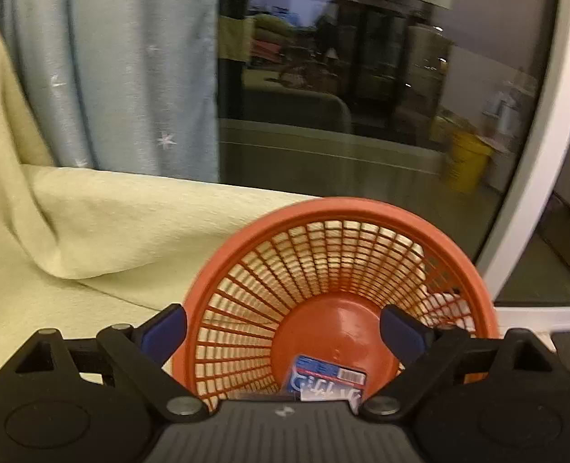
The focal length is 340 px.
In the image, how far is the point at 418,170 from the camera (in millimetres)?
805

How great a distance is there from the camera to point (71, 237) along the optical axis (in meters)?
0.36

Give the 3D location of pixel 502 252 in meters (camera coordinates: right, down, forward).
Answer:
(0.536, 0.053, 0.718)

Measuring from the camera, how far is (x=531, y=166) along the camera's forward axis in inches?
23.03

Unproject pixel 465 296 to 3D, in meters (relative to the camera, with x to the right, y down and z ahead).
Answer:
(0.111, 0.040, 0.186)

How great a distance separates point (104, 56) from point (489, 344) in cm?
40.1

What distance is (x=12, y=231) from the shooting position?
318 mm

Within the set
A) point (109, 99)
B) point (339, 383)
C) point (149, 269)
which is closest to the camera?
point (339, 383)

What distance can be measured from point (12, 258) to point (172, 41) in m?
0.34

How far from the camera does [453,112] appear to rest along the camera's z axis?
67.4cm

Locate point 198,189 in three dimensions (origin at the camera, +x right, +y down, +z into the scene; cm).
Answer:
(-9.3, -4.6, 35.8)

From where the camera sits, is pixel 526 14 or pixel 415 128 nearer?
pixel 526 14

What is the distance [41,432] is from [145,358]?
0.04m

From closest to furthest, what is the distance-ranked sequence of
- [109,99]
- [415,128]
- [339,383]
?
[339,383] → [109,99] → [415,128]

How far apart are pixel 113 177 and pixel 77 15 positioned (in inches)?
7.80

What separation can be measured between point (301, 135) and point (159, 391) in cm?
78.0

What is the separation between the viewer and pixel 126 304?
400 millimetres

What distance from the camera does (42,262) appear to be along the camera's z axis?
36.2 centimetres

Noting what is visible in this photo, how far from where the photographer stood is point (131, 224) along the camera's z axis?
347 mm

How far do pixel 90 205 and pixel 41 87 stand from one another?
162 mm

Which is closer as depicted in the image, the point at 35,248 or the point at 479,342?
the point at 479,342

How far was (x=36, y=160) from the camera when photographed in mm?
356

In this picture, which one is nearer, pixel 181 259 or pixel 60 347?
pixel 60 347
